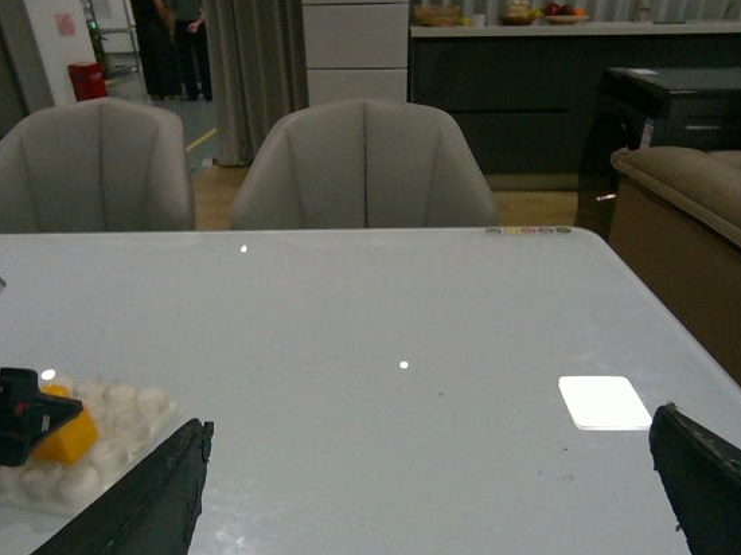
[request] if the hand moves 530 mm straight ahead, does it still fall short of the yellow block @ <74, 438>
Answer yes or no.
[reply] No.
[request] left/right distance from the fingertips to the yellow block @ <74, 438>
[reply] Left: 0.231 m.
